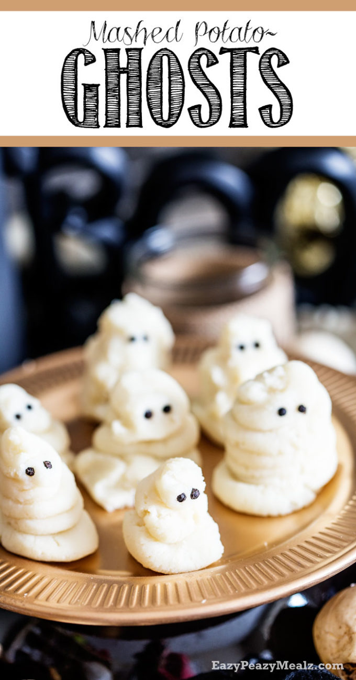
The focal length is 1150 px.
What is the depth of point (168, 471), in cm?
49.2
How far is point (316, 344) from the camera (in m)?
0.725
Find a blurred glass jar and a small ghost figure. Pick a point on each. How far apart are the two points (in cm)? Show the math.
Blurred glass jar: at (210, 279), depth ≈ 74.4 cm
Small ghost figure: at (278, 442), depth ≈ 52.2 cm
Offset in the image plane ≈ 8.9 cm
Depth offset = 74.4 − 52.2 = 22.2 cm
Total distance = √(offset in the image plane² + depth offset²) = √(8.9² + 22.2²) = 23.9 cm
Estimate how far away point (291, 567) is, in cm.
49.6
